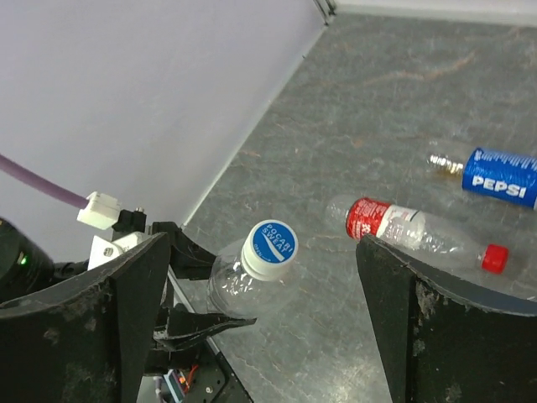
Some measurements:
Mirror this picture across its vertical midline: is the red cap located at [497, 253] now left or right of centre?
left

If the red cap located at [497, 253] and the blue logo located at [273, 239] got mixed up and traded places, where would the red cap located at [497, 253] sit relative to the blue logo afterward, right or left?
left

